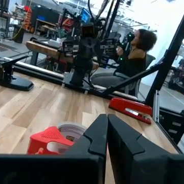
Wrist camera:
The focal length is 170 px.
Say the depth of the surface at (28, 132).

Approximately 38.2 cm

How far is the surface at (166, 58) away from the surface at (43, 22)?

Approximately 487.3 cm

What's the camera depth reading for the surface at (166, 58)?

Approximately 71.6 cm

Between the surface at (28, 132) and the surface at (29, 81), how far is it?

Approximately 30.3 cm

